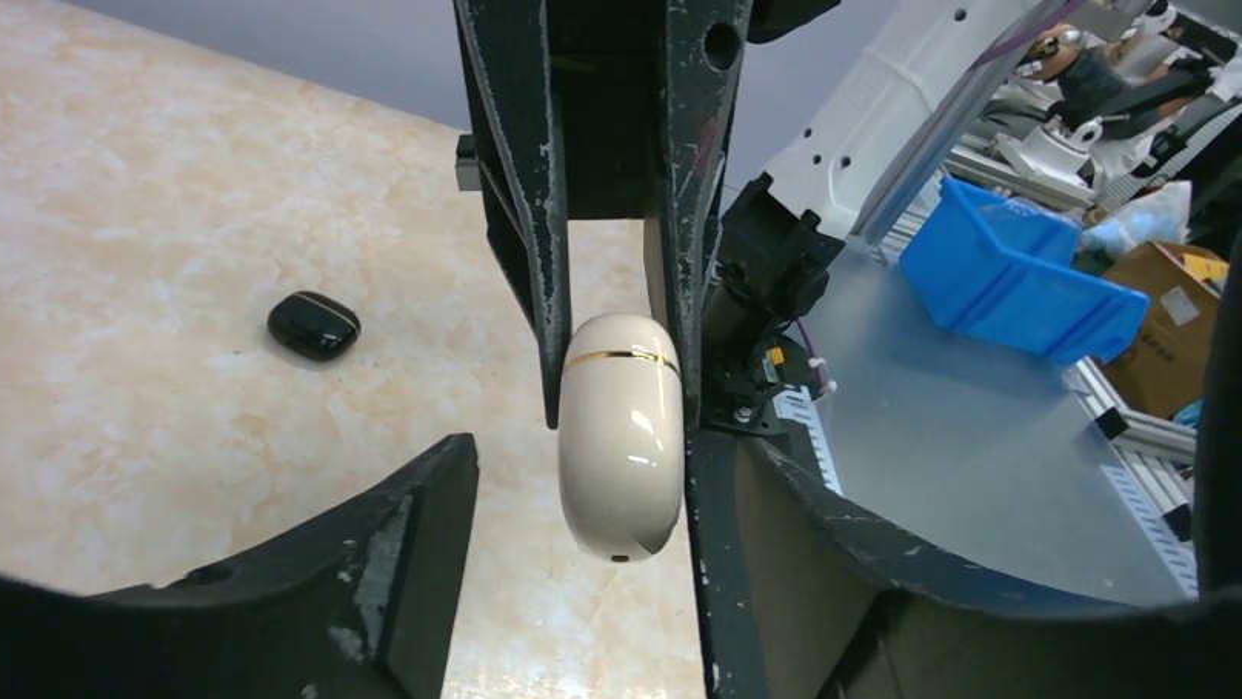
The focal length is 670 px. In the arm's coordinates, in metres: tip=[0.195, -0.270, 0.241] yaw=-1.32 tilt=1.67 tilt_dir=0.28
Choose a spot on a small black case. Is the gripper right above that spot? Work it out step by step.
Small black case: at (314, 327)
Going straight down, the gripper lands at: (600, 455)
Error right in the picture ~ -0.131 m
Error up in the picture ~ 0.232 m
Picture right, in the arm's axes = (cos(yaw), sin(yaw)) = (cos(-1.32), sin(-1.32)) = (0.248, -0.969)
Picture up, in the arm's axes = (-sin(yaw), cos(yaw)) = (0.969, 0.248)
Move = error right * picture right + error up * picture up = -0.131 * (0.248, -0.969) + 0.232 * (0.969, 0.248) = (0.192, 0.184) m
New position = tip + move = (0.195, -0.270) + (0.192, 0.184) = (0.387, -0.086) m
Length of the move = sqrt(0.192**2 + 0.184**2) = 0.266 m
Lined up (within 0.02 m)? 0.266 >= 0.02, so no
